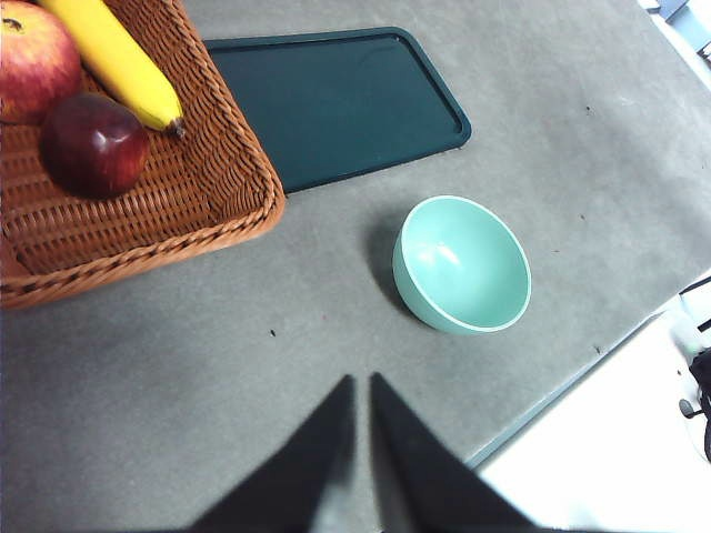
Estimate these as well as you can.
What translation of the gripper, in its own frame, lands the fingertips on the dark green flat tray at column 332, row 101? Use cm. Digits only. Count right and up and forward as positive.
-3.2, +5.0, +41.3
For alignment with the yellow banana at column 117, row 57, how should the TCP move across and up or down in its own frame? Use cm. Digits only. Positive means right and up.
-17.5, +8.5
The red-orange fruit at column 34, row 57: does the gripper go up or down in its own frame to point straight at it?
up
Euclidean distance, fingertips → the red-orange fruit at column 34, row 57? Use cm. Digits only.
31.4
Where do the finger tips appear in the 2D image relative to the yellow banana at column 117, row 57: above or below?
below
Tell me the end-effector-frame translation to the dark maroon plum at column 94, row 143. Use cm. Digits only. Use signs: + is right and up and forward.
-16.2, +3.4, +20.6
